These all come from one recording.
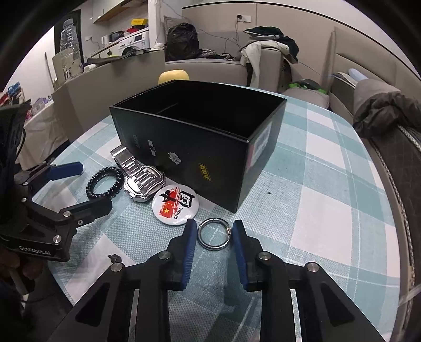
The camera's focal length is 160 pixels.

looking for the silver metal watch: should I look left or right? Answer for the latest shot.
Left
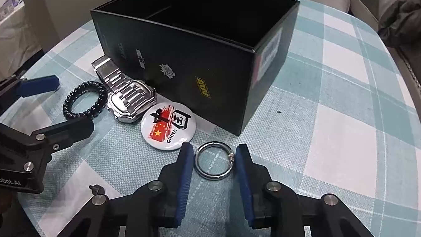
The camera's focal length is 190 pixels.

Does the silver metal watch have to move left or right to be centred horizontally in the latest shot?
Right
